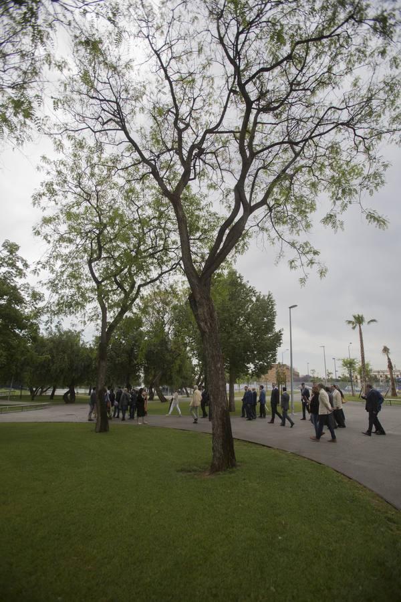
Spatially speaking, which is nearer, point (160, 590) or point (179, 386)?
point (160, 590)

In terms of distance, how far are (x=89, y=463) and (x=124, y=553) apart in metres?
4.76

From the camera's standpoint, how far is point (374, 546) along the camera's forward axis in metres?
4.02

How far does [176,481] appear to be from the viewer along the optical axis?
21.7ft

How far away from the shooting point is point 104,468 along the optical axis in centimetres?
757

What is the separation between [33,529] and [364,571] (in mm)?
4086

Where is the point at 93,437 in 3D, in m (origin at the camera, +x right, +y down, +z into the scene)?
(-4.06, 5.15, 12.48)

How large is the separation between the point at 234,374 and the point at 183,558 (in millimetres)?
21456

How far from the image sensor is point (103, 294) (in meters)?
14.8

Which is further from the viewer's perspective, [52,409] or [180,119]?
[52,409]

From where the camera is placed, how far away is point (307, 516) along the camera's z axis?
4.86m

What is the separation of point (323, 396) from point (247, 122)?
8.59 meters

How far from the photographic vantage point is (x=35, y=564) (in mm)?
3562

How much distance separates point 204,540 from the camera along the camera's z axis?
164 inches

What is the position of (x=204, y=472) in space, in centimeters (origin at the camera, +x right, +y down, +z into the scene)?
(10, 383, 737)

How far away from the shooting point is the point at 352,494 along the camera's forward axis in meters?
5.87

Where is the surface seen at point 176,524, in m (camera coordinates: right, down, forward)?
(-0.34, 3.13, 4.63)

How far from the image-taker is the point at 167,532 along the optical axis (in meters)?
4.37

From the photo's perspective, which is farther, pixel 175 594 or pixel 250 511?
pixel 250 511

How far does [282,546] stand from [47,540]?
2.91 m

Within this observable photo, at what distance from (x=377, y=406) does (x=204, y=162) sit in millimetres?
10516

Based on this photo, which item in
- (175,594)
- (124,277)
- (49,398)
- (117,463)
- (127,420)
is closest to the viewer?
(175,594)

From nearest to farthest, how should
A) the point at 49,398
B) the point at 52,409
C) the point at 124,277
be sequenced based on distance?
the point at 124,277 → the point at 52,409 → the point at 49,398
